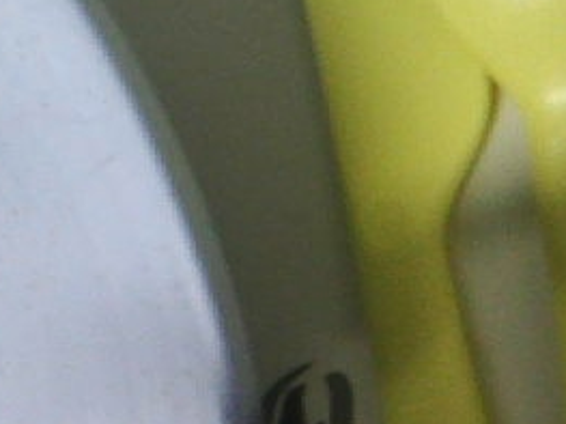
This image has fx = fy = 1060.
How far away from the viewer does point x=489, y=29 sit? 12.4 cm.
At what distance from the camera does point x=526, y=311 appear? 12.6 cm.
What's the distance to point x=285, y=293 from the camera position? 14.4 cm.
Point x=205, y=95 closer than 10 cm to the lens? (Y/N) N.
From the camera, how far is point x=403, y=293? 13.1 cm.
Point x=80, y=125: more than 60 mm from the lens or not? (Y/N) Y.
